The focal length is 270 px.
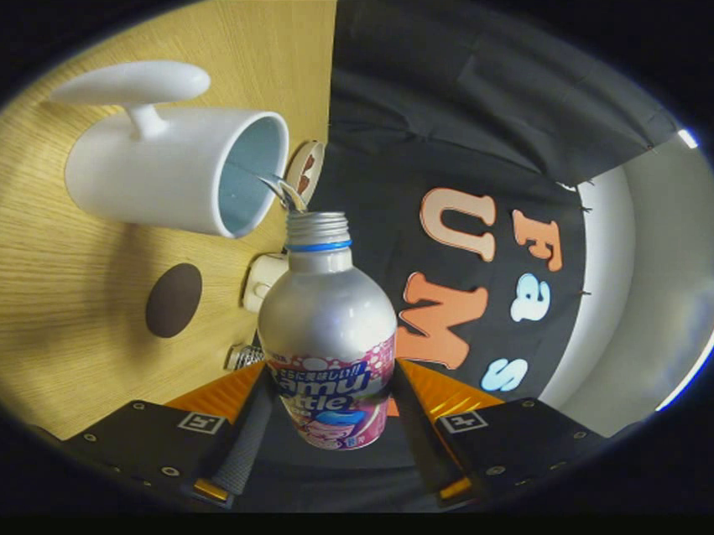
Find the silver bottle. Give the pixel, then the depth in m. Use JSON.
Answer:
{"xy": [327, 324], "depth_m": 0.103}

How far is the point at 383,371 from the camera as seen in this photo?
11.9 cm

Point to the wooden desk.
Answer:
(33, 289)

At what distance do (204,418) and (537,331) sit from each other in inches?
43.52

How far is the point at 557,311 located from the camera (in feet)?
2.854

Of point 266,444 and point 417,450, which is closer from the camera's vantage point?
point 417,450

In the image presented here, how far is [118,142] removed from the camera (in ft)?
0.238

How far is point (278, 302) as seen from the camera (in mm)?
109

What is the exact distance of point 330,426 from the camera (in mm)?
118

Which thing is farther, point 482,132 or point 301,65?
point 482,132

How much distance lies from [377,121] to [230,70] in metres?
0.751

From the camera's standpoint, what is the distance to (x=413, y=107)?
29.18 inches

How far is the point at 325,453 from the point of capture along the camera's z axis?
75.7 centimetres

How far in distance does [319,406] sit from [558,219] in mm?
1193

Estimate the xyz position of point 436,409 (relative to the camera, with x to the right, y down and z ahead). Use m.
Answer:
(0.033, 0.063, 0.091)

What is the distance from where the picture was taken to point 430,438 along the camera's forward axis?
0.076 m

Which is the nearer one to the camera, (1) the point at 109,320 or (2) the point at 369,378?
(2) the point at 369,378

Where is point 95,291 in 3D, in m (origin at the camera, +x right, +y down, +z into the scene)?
(-0.175, 0.019, 0.121)

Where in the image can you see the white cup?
(158, 173)

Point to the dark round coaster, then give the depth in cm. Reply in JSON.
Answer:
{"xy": [174, 299], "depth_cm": 24.1}

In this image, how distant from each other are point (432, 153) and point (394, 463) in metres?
1.288
